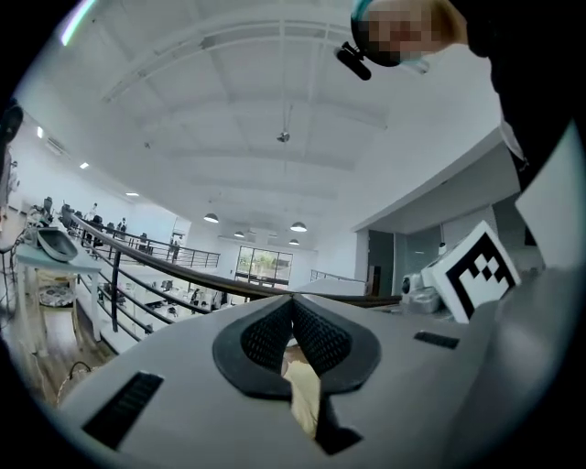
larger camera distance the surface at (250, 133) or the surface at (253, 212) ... the surface at (253, 212)
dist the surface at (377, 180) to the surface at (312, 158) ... 5.7 feet
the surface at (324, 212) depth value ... 19.4 feet
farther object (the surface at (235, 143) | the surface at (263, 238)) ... the surface at (263, 238)
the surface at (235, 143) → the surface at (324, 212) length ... 14.2 feet
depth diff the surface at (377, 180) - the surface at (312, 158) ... -3.4 feet
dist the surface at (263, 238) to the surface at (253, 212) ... 4.4 feet
